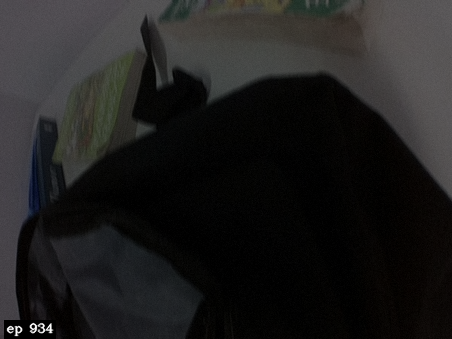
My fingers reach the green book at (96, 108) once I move 6.3 in to the left, 1.6 in up and 9.0 in forward.
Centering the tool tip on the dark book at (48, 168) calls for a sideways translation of 11.8 in to the left.
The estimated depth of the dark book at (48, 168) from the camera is 14.4 in.
